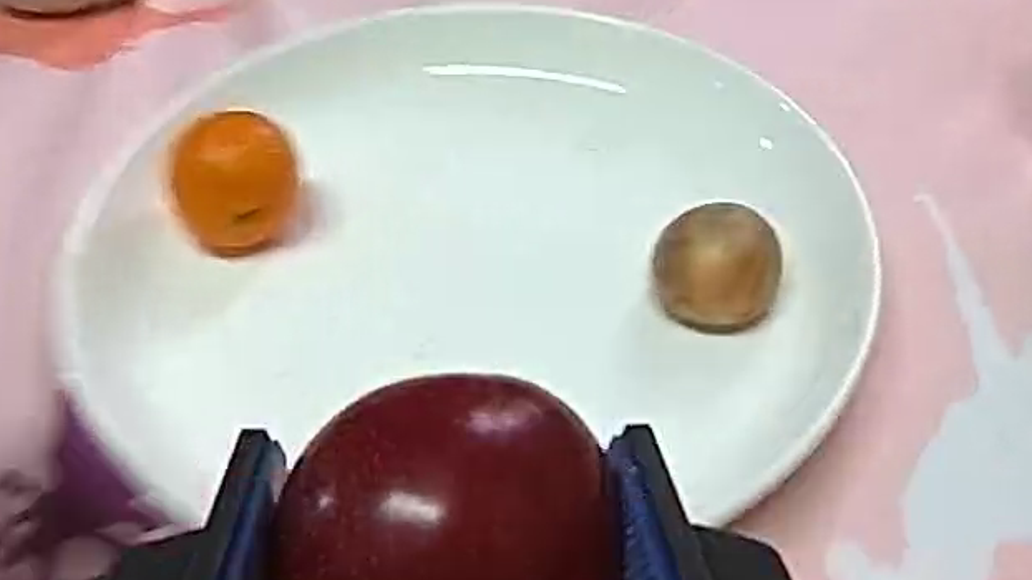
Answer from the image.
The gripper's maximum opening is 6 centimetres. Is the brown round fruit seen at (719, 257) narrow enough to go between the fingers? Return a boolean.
true

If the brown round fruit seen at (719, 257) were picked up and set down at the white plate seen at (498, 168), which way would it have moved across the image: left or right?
left

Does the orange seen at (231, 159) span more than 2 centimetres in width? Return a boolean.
true

